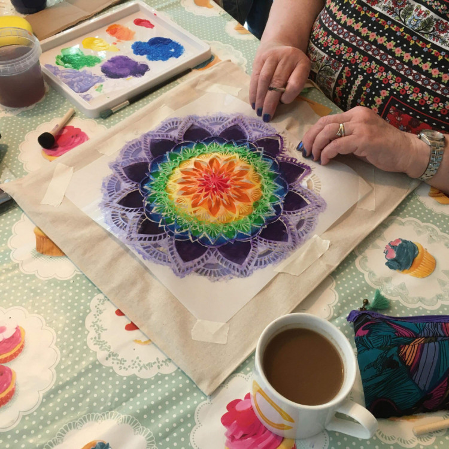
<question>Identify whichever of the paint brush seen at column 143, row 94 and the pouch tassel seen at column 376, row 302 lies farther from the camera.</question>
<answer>The paint brush, it's more distant.</answer>
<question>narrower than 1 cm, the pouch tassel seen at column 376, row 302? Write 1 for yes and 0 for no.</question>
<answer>0</answer>
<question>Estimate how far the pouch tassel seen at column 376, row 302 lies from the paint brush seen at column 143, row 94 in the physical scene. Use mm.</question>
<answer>I get 444 mm.</answer>
